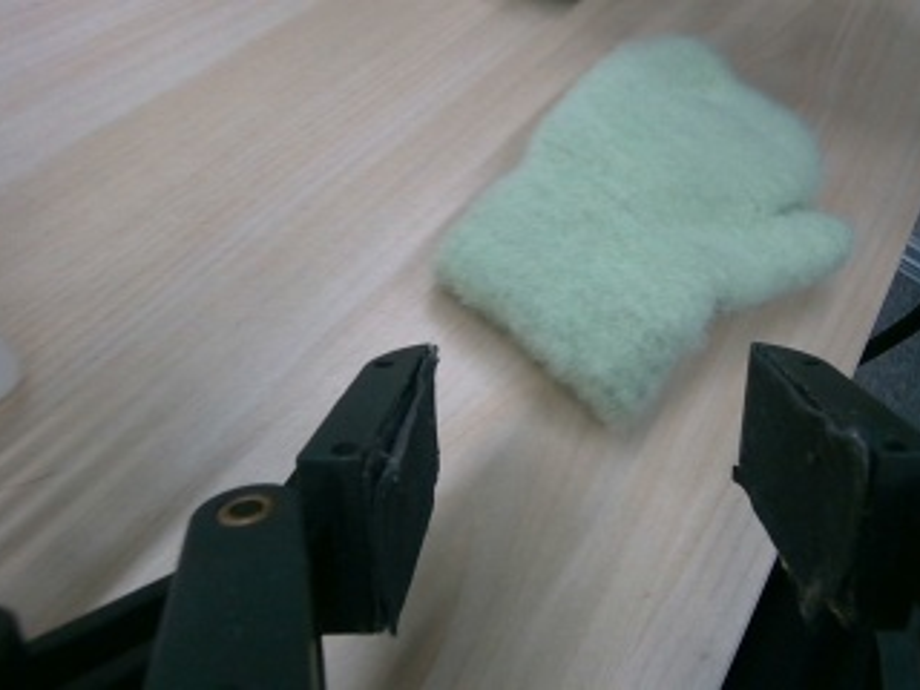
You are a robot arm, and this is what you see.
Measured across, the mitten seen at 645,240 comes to 7 cm.
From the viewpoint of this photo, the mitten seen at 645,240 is 14 cm away.
